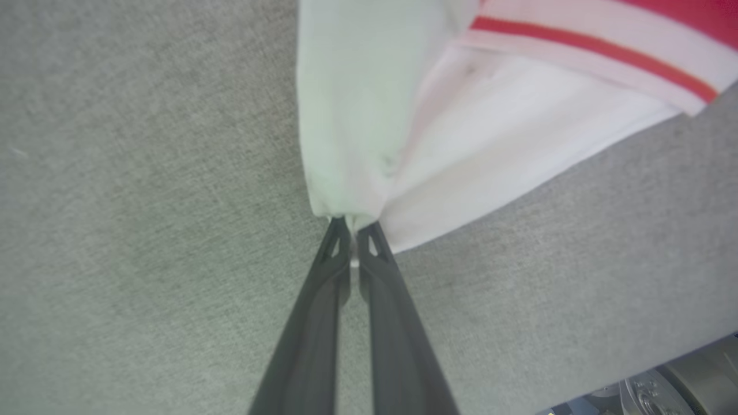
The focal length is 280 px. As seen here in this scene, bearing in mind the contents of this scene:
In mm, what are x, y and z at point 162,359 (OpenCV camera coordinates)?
(-100, 79, 133)

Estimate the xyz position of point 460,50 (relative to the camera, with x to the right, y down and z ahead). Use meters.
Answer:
(0.029, -0.045, 0.086)

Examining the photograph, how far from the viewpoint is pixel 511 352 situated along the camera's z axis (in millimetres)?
122

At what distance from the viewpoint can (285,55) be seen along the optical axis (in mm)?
86

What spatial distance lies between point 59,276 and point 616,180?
0.757 ft

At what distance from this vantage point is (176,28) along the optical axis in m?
0.086

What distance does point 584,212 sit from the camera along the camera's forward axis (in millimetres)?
96

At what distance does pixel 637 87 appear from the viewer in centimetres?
8.4

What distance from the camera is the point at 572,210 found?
9.6 cm

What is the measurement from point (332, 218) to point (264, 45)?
59 millimetres

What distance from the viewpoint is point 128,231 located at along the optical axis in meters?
0.110

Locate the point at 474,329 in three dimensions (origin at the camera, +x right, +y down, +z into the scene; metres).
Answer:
(0.045, 0.056, 0.117)

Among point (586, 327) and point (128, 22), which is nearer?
point (128, 22)

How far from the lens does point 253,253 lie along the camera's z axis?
0.355 ft

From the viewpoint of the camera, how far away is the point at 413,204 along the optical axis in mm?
99

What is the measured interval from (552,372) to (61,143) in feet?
0.742

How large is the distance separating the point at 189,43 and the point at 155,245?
77 mm

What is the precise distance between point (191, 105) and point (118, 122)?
0.099 ft

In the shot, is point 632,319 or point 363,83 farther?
point 632,319

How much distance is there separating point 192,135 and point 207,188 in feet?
0.062

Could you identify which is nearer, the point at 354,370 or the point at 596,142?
the point at 596,142
